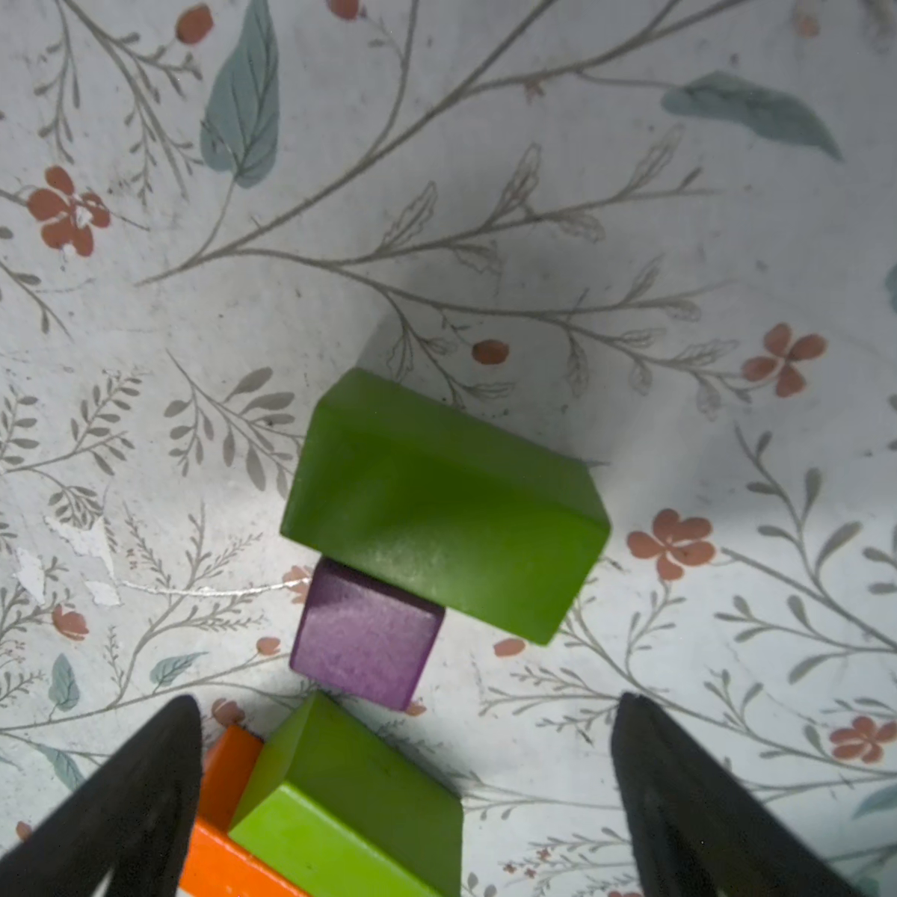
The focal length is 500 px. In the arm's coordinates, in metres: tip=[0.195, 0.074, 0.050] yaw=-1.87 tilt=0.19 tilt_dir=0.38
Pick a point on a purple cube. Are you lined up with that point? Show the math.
Purple cube: at (361, 656)
Where the gripper would land: (429, 662)
Gap right in the image: about -0.016 m
Gap up in the image: about -0.001 m
Image right, in the arm's axes = (cos(yaw), sin(yaw)) = (cos(-1.87), sin(-1.87)) = (-0.295, -0.956)
Image up, in the arm's axes = (-sin(yaw), cos(yaw)) = (0.956, -0.295)
Move = gap right * image right + gap up * image up = -0.016 * (-0.295, -0.956) + (-0.001) * (0.956, -0.295) = (0.004, 0.016) m
Target = tip + move = (0.195, 0.074) + (0.004, 0.016) = (0.199, 0.090) m
Length of the move = sqrt(0.004^2 + 0.016^2) = 0.016 m
Lined up (within 0.02 m)? 0.016 < 0.02, so yes
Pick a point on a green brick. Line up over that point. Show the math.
Green brick: at (442, 506)
Where the gripper would land: (429, 662)
Gap right in the image: about 0.002 m
Gap up in the image: about 0.036 m
Image right, in the arm's axes = (cos(yaw), sin(yaw)) = (cos(-1.87), sin(-1.87)) = (-0.295, -0.956)
Image up, in the arm's axes = (-sin(yaw), cos(yaw)) = (0.956, -0.295)
Move = gap right * image right + gap up * image up = 0.002 * (-0.295, -0.956) + 0.036 * (0.956, -0.295) = (0.034, -0.013) m
Target = tip + move = (0.195, 0.074) + (0.034, -0.013) = (0.229, 0.061) m
Length of the move = sqrt(0.034^2 + (-0.013)^2) = 0.036 m
Lined up before the move (within 0.02 m)? 0.036 >= 0.02, so no
